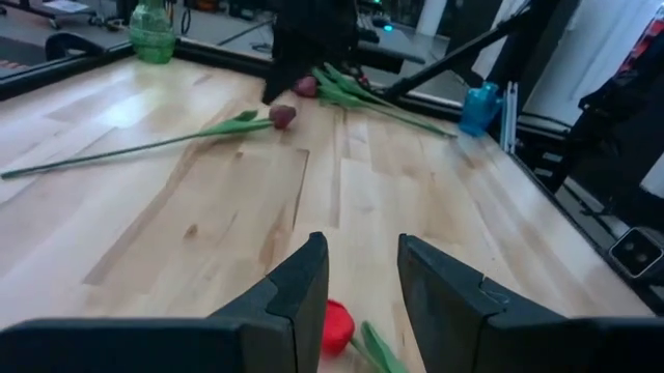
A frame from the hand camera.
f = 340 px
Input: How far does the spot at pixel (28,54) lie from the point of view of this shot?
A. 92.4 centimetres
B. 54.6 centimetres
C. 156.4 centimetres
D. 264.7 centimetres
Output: D. 264.7 centimetres
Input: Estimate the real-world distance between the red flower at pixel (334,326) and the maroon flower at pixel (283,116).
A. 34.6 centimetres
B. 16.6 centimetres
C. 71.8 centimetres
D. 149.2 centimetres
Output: A. 34.6 centimetres
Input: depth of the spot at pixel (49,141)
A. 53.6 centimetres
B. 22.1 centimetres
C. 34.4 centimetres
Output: C. 34.4 centimetres
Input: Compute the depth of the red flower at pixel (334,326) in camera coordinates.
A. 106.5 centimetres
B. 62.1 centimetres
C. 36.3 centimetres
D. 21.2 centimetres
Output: D. 21.2 centimetres
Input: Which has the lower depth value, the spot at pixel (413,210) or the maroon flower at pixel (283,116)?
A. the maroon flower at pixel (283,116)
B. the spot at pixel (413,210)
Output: B. the spot at pixel (413,210)
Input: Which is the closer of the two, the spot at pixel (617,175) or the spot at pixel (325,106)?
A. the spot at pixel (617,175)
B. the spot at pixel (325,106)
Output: B. the spot at pixel (325,106)
